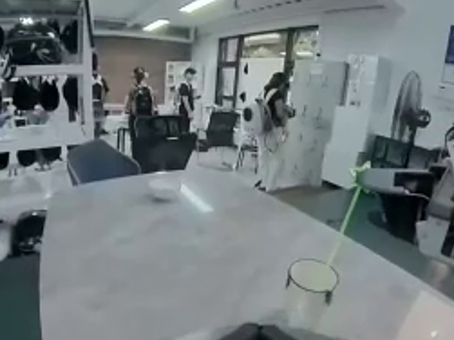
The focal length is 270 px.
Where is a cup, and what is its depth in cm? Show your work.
Pixel: (312, 283)
Opposite edges: (286, 290), (331, 298)
Size in pixels = √((331 - 286)² + (298 - 290)²) = 46 px
True size ≈ 6.5 cm
Distance from the camera = focal length × true size / size in pixels = 270 × 6.5 / 46 = 38.2 cm
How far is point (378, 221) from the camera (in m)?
2.552
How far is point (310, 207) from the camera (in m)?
2.877
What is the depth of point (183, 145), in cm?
194.8
